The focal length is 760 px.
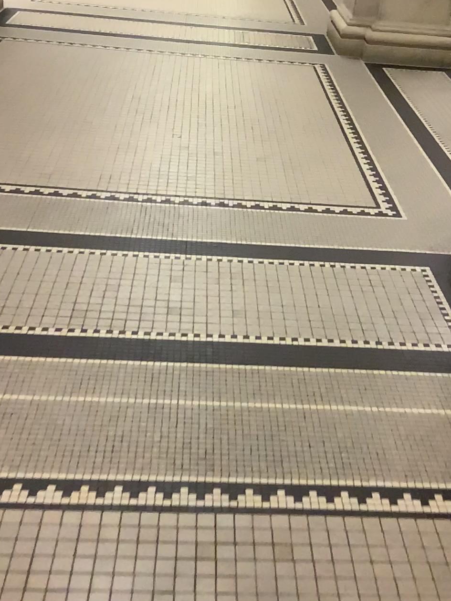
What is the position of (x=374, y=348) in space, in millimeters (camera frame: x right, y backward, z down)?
(487, -2469, 156)

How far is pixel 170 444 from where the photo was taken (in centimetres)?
202

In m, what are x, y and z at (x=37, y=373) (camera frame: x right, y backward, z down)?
(-0.54, -2.24, 0.21)

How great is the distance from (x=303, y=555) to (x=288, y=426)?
442mm

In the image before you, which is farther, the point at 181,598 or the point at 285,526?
the point at 285,526

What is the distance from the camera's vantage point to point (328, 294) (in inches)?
108

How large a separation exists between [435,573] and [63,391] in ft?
3.62

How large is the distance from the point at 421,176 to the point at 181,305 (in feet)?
5.89

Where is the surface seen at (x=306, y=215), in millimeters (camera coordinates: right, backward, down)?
(355, -3309, -370)

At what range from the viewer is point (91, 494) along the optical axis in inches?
72.8

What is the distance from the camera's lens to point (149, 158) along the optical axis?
3.74m

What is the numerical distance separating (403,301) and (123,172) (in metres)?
1.52

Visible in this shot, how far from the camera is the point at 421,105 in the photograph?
15.8ft

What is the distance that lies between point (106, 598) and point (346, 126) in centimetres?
335

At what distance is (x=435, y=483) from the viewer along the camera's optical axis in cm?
196

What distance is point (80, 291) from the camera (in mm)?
2632

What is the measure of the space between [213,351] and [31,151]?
6.01 feet

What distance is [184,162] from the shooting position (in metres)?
3.73

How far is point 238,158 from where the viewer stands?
3.83 metres
